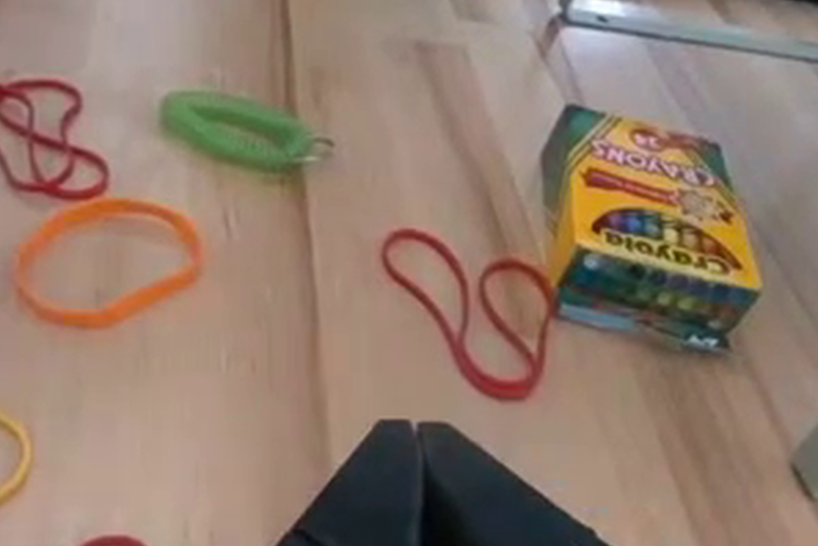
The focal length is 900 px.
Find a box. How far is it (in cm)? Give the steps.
Pixel: (654, 268)
Edges: (550, 208), (754, 254)
Apparent size = sqrt((754 - 550)^2 + (254 - 208)^2) = 209 px
Physical size ≈ 7.9 cm
Depth = focal length * physical size / apparent size = 900 * 7.9 / 209 = 34.0 cm
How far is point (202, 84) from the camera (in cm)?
39.2
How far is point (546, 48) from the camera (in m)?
0.49
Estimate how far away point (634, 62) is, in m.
0.50
